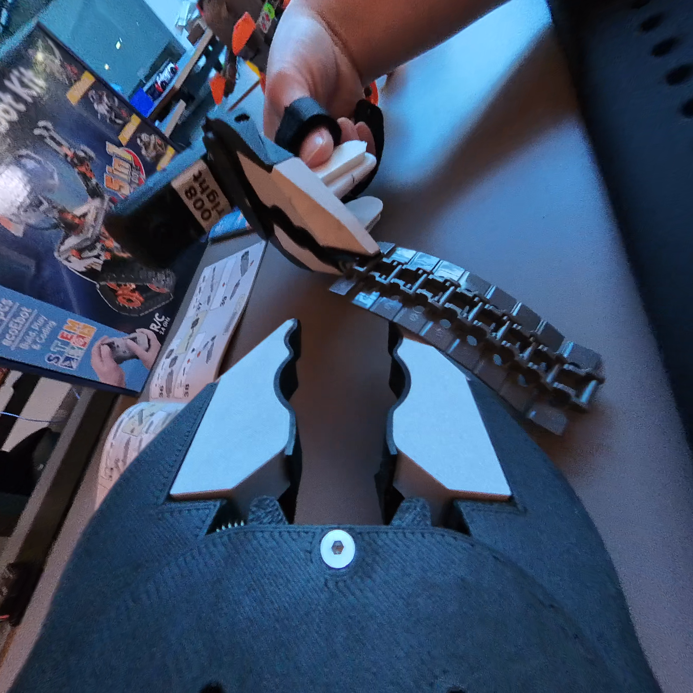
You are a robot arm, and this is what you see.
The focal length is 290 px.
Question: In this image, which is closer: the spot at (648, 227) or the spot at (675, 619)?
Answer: the spot at (675, 619)

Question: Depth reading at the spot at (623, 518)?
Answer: 93 mm

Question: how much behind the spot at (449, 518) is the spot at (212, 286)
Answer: 284 mm

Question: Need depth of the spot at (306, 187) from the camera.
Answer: 132 mm

